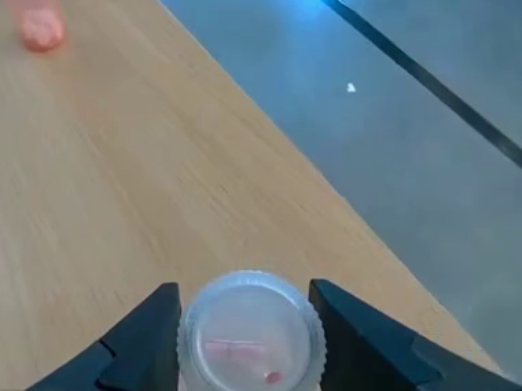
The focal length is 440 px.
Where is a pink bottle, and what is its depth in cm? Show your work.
Location: (33, 13)
Edge pixels: (13, 16), (59, 6)
Span in the image = √((59 − 13)² + (16 − 6)²) = 47 px
Real span ≈ 2.2 cm
Depth = focal length × real span / span in the image = 440 × 2.2 / 47 = 20.6 cm
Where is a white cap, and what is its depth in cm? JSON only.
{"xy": [249, 331], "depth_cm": 9.2}
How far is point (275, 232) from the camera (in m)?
0.176
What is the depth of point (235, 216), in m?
0.178
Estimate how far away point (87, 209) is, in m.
0.177
